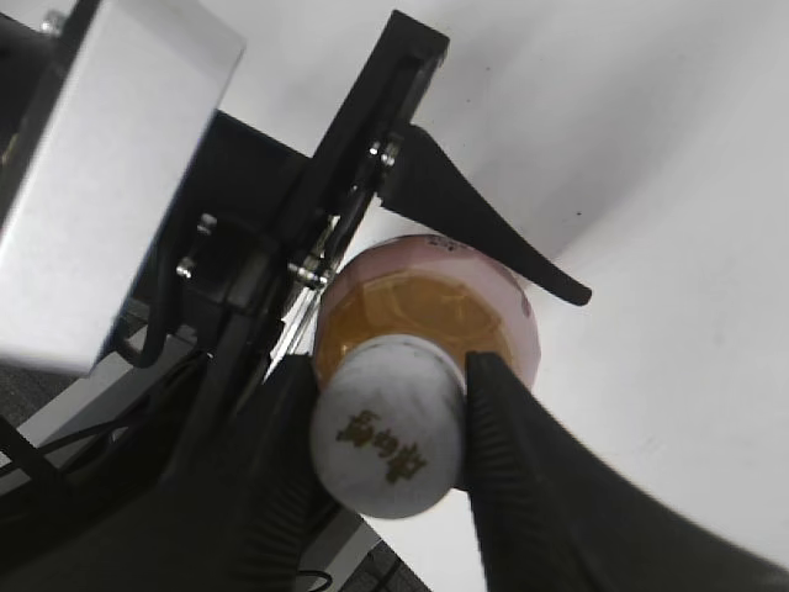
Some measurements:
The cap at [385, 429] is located 0.011 meters from the end effector's fingertips.
